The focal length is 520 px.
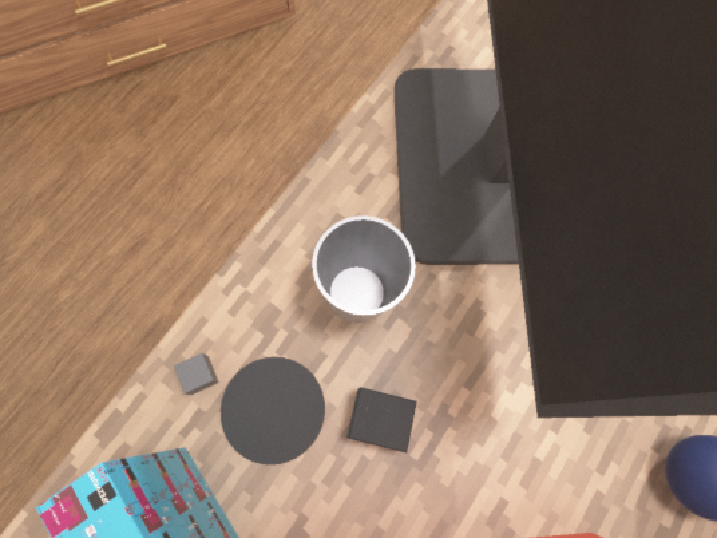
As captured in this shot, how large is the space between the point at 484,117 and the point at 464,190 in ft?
0.29

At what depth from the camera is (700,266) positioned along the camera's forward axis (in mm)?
220

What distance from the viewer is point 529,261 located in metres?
0.40

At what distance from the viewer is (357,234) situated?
1.440 ft

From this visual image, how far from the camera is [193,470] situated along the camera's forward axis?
0.43 metres

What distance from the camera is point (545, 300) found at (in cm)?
37.4

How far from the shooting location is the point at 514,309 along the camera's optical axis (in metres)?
0.50

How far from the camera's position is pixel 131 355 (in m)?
1.15

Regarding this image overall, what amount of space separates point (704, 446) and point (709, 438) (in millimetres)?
12

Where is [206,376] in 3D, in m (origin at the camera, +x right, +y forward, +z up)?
(-0.129, 0.444, -0.091)

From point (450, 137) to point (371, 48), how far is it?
3.217 feet

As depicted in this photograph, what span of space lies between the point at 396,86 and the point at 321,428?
35.4 centimetres

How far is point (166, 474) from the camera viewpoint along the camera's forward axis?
0.36 metres

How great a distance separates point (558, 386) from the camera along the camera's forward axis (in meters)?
0.35

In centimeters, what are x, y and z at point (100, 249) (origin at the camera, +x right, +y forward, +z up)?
(-59.9, 120.6, 4.6)

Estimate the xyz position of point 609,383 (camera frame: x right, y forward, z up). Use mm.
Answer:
(138, 292, -63)

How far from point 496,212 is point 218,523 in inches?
14.59
